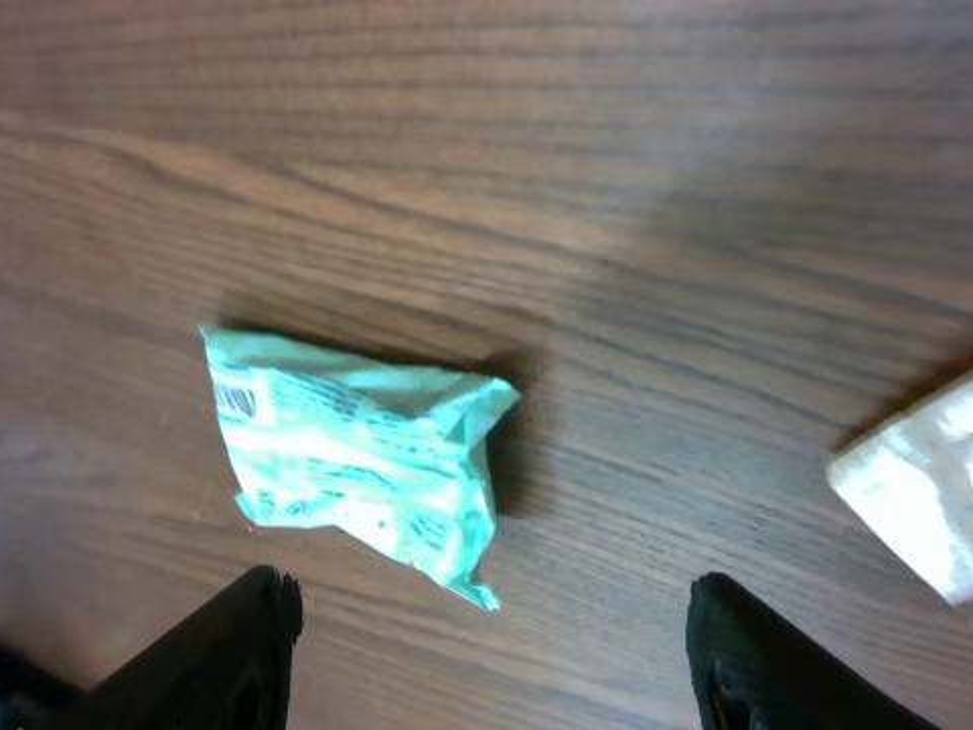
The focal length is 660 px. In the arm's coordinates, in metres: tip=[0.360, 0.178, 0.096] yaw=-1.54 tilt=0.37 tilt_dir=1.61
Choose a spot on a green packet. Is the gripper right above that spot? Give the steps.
Green packet: at (355, 432)
Going straight down, the gripper lands at: (644, 340)
Error right in the image ≈ -0.080 m
Error up in the image ≈ -0.034 m
Image right, in the arm's axes = (cos(yaw), sin(yaw)) = (cos(-1.54), sin(-1.54)) = (0.031, -1.000)
Image up, in the arm's axes = (-sin(yaw), cos(yaw)) = (1.000, 0.031)
Move = error right × image right + error up × image up = -0.080 × (0.031, -1.000) + (-0.034) × (1.000, 0.031) = (-0.036, 0.079) m
Goal = tip + move = (0.360, 0.178) + (-0.036, 0.079) = (0.324, 0.257) m
Length of the move = √((-0.036)² + 0.079²) = 0.087 m
Lined up (within 0.02 m)? 0.087 ≥ 0.02, so no
